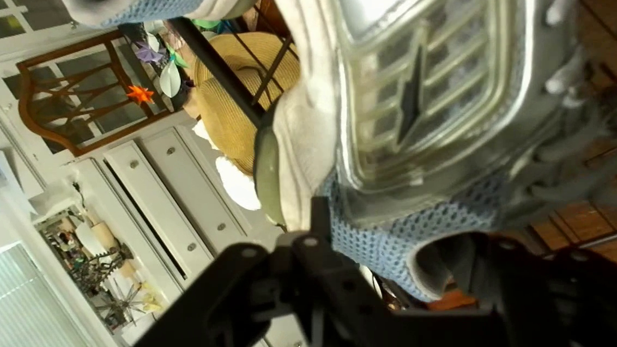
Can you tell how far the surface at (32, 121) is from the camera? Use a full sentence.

From the lens, the surface at (32, 121) is about 164.0 cm away.

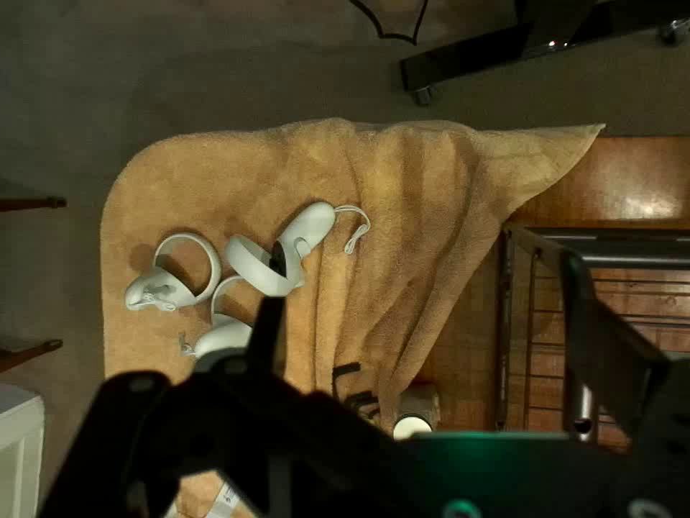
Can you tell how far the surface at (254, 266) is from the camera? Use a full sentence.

From the lens, the surface at (254, 266) is about 61.8 cm away.

